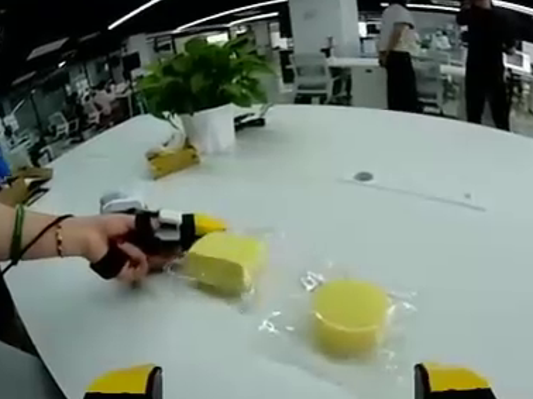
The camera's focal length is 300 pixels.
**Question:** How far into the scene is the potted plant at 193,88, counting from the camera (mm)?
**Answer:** I'd estimate 595 mm.

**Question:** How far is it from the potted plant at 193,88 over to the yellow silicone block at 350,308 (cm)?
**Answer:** Somewhere around 58.8 cm.

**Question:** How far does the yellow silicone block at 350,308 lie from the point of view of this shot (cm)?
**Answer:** I'd say 28.4 cm.

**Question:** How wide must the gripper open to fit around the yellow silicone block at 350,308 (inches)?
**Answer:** I'd say 2.8 in.

